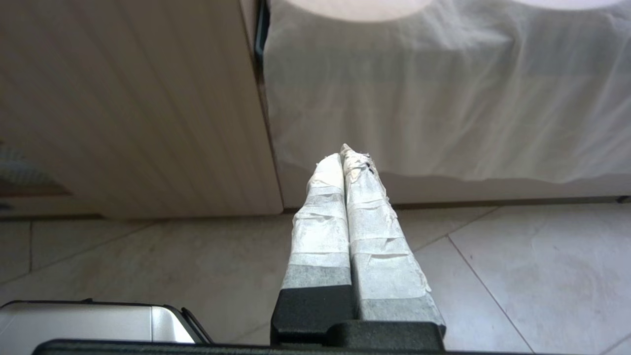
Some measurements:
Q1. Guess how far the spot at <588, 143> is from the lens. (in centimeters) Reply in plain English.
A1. 51.3 centimeters from the camera.

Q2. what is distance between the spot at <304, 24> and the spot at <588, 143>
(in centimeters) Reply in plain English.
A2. ~50.1 centimeters

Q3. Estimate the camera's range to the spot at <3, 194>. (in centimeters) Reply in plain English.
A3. Looks like 68.7 centimeters.

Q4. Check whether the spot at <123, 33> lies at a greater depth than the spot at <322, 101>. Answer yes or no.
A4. no

